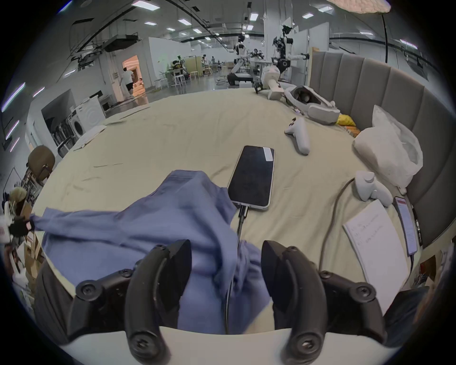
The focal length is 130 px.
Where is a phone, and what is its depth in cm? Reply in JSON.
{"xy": [250, 181], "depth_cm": 22.7}
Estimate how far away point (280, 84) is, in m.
1.84
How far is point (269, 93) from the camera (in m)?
0.57
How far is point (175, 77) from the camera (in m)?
4.01
